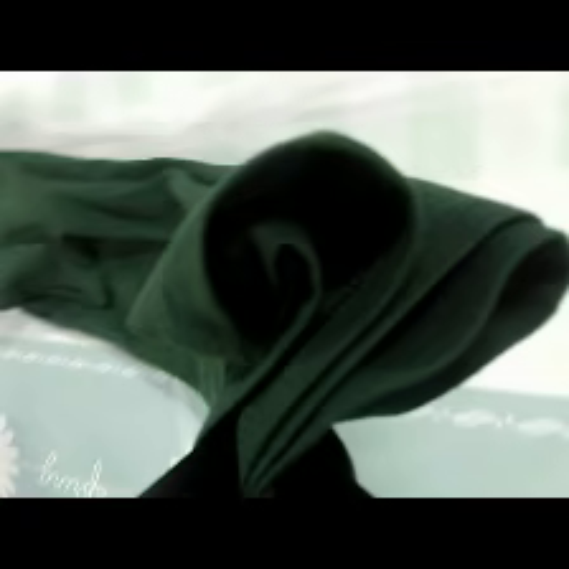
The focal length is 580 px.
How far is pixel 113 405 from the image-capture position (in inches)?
19.94

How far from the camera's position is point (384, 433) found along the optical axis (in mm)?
360

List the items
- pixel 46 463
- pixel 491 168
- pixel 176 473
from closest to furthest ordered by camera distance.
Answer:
pixel 176 473 → pixel 491 168 → pixel 46 463

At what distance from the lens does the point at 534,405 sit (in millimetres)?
311

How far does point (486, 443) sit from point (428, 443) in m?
0.033

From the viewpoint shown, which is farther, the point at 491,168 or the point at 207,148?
the point at 207,148

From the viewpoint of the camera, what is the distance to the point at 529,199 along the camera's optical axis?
29.9 centimetres

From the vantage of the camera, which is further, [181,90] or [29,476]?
[29,476]

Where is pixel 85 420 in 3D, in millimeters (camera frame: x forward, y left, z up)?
(529, 147, -94)

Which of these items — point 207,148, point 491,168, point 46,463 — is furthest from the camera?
point 46,463

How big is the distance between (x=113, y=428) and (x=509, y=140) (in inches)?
14.85

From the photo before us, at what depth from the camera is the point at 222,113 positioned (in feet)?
1.310

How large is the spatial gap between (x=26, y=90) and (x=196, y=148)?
0.205 metres

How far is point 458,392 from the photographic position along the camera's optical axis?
1.091 ft

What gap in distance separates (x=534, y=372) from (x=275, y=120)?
216 mm

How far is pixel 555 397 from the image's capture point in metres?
0.305

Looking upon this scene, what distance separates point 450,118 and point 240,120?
14.0cm

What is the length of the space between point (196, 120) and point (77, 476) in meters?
0.339

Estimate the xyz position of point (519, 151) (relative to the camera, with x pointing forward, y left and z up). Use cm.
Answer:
(29.9, -13.9, 8.5)

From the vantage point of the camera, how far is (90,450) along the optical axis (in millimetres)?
530

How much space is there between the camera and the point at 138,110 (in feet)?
1.457

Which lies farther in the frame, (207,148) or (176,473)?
(207,148)

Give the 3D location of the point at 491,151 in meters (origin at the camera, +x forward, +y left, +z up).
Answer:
(0.306, -0.128, 0.087)
